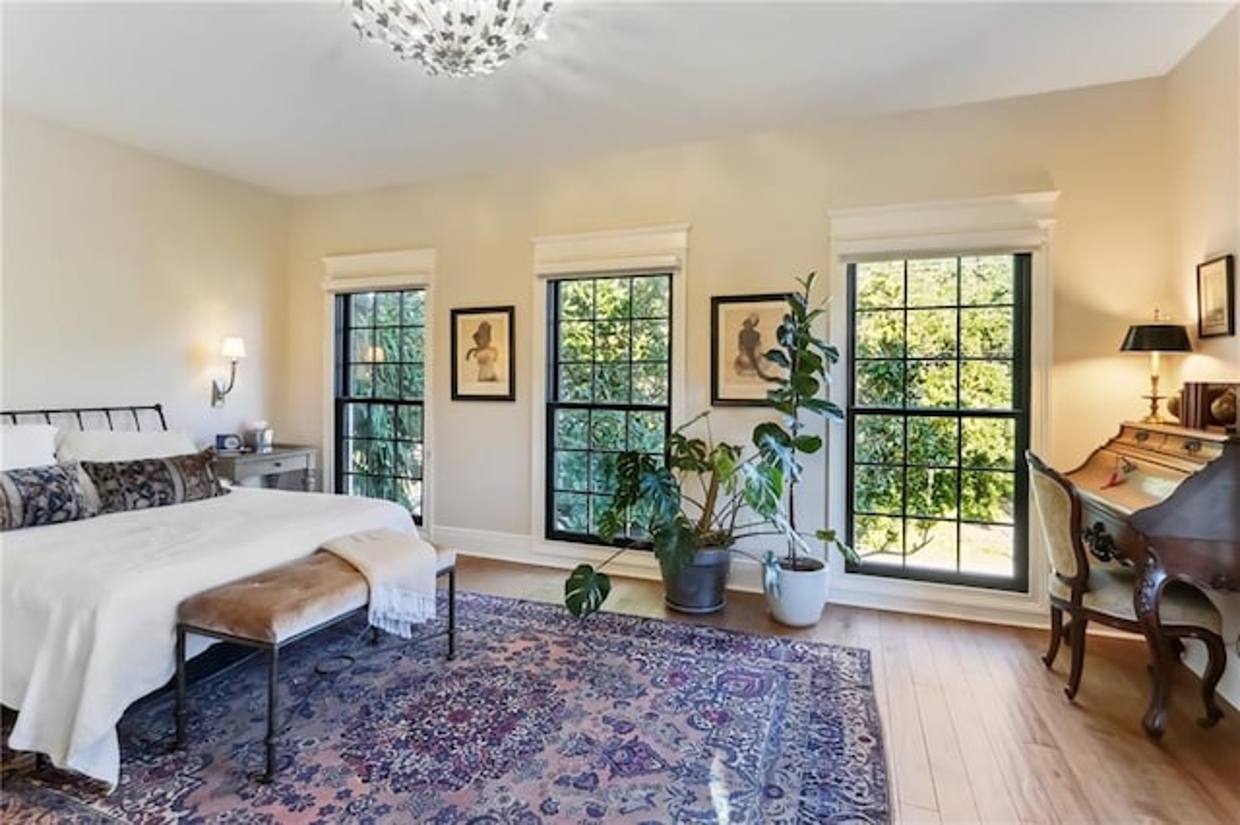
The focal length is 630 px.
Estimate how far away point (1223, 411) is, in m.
2.500
